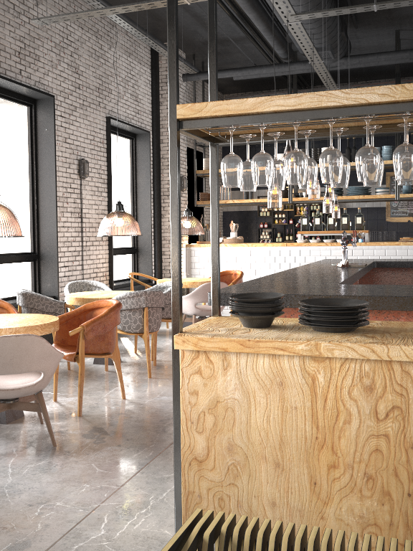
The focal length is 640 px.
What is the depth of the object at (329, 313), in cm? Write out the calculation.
Endpoints: (300, 313), (368, 313)
Real size ≈ 30.2 cm
Size in the image = 368 - 300 = 68 px
Distance = focal length * real size / size in the image = 640 * 30.2 / 68 = 284.2 cm
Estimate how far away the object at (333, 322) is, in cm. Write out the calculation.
Endpoints: (299, 320), (368, 323)
Real size ≈ 30.9 cm
Size in the image = sqrt((368 - 299)^2 + (323 - 320)^2) = 69 px
Distance = focal length * real size / size in the image = 640 * 30.9 / 69 = 286.6 cm
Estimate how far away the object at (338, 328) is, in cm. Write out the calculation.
Endpoints: (299, 322), (368, 324)
Real size ≈ 31.0 cm
Size in the image = sqrt((368 - 299)^2 + (324 - 322)^2) = 69 px
Distance = focal length * real size / size in the image = 640 * 31.0 / 69 = 287.5 cm
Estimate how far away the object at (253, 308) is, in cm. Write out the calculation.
Endpoints: (230, 308), (283, 308)
Real size ≈ 24.9 cm
Size in the image = 283 - 230 = 53 px
Distance = focal length * real size / size in the image = 640 * 24.9 / 53 = 300.7 cm
